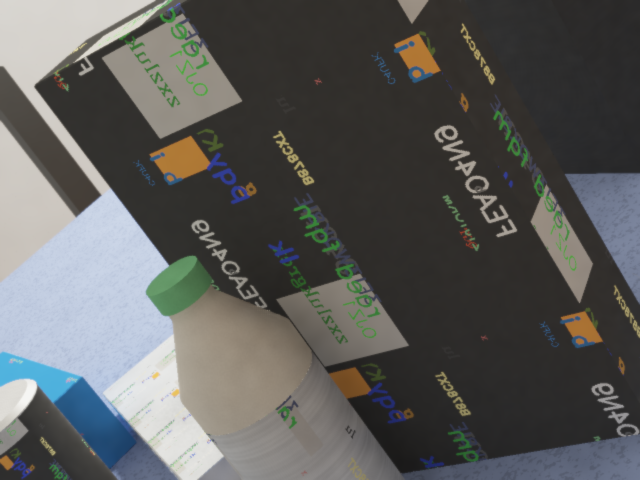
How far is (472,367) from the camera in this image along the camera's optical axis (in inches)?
22.34

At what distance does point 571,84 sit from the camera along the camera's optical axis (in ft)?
2.491

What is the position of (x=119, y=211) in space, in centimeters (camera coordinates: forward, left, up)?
(149.3, 26.5, 3.8)

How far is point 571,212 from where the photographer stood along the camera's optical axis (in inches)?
21.10

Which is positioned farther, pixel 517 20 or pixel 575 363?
pixel 517 20

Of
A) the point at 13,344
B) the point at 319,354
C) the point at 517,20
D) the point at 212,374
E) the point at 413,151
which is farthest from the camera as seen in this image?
the point at 13,344

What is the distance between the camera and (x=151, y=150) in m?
0.562

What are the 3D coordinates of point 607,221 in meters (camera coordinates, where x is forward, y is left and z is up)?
(0.741, -0.189, 0.012)

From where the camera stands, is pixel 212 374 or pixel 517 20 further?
pixel 517 20

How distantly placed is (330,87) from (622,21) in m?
0.326

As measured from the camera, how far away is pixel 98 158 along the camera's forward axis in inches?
22.83

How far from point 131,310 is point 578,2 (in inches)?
23.04

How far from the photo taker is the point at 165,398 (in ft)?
2.789

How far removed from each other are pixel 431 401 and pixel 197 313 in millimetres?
138

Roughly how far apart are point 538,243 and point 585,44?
27.1cm

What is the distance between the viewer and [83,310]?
1226 mm

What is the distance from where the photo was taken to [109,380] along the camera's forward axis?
101.2cm

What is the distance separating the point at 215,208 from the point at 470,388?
0.521 feet

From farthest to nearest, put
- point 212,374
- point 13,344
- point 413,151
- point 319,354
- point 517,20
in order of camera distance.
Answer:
point 13,344
point 517,20
point 319,354
point 212,374
point 413,151

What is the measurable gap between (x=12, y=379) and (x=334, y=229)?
48.0 cm

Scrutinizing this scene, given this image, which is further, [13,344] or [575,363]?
[13,344]

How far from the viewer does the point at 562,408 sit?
0.561 m

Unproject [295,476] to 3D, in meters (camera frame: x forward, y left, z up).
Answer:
(0.553, 0.012, -0.116)
